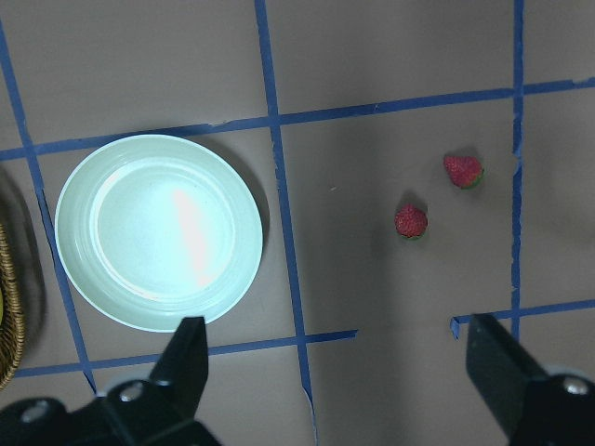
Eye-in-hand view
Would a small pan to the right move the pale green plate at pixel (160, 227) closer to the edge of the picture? yes
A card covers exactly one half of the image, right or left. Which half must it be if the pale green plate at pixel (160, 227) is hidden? left
